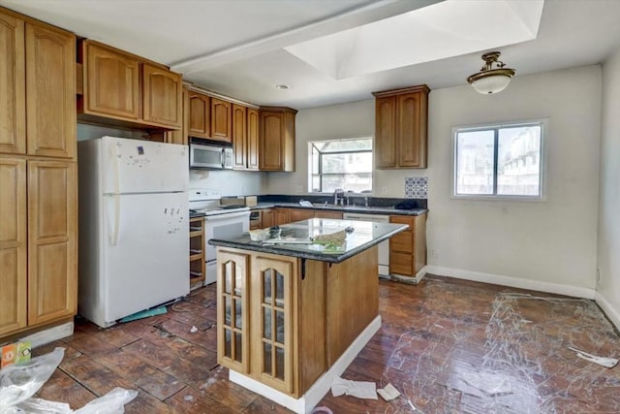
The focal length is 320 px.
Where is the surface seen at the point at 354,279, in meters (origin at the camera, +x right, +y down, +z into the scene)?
(0.32, 0.53, 2.31)

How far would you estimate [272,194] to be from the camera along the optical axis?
5715mm

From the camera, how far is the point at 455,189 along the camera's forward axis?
13.7ft

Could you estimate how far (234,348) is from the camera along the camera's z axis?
1.97m

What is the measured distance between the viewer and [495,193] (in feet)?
12.9

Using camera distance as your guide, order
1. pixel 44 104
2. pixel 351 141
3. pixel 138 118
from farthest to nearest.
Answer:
pixel 351 141
pixel 138 118
pixel 44 104

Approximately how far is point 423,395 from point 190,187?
3.63 metres

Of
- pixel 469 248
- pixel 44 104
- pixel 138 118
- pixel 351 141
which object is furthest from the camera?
pixel 351 141

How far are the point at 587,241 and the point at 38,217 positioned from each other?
5206mm

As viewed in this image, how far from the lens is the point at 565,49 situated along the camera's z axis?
2943mm

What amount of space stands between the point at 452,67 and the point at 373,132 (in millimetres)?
1517

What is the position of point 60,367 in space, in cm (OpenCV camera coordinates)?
(-170, 110, 216)

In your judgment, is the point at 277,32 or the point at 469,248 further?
the point at 469,248

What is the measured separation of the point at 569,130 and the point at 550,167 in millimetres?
424

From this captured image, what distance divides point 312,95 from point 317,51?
1.13 meters

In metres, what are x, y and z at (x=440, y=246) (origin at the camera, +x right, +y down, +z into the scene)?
(1.77, 0.54, 4.30)

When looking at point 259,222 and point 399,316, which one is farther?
point 259,222

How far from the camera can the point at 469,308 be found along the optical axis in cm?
319

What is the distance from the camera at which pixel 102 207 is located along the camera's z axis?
2723mm

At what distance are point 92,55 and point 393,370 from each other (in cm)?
344

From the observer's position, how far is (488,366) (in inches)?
86.4

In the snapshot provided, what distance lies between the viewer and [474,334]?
2645 mm

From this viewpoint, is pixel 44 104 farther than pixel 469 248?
No
